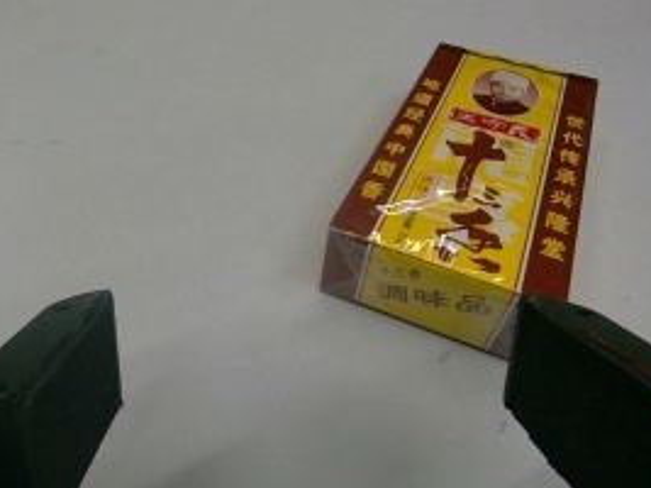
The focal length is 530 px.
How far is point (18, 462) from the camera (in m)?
0.06
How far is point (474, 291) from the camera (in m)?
0.13
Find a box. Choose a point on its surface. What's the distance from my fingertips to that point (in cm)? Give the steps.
Where the fingertips would meet: pixel (306, 328), depth: about 11.4 cm
Box: pixel (452, 228), depth: about 13.7 cm
Forward = object depth - fingertip depth = 13.7 - 11.4 = 2.3 cm
Right of the fingertips: about 4.0 cm
Down from the fingertips: about -2.4 cm
Distance = sqrt(forward^2 + right^2 + down^2) = sqrt(2.3^2 + 4.0^2 + (-2.4)^2) = 5.2 cm
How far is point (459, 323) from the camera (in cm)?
13.7
